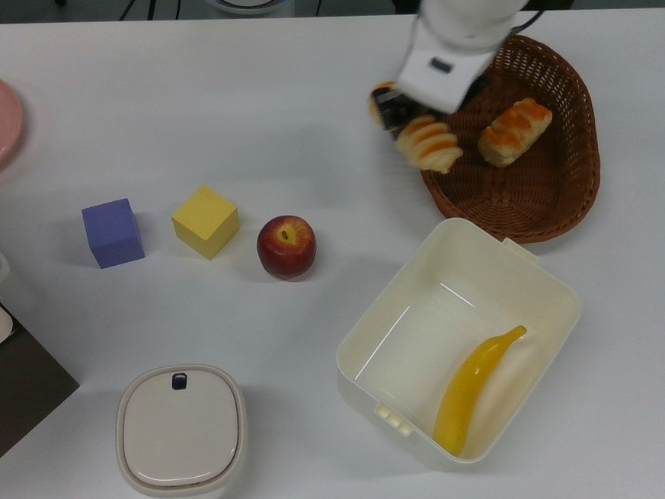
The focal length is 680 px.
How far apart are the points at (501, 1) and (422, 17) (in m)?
0.093
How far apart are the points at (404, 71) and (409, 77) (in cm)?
0.8
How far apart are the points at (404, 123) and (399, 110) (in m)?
0.017
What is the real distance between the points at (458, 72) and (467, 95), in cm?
16.7
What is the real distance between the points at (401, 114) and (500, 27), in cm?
20.6
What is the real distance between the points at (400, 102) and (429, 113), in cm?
6.8
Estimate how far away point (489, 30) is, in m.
0.616
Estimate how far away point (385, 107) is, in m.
0.756
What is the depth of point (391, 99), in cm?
76.0
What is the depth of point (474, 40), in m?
0.624
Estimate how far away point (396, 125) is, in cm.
81.9
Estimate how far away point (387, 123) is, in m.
0.793
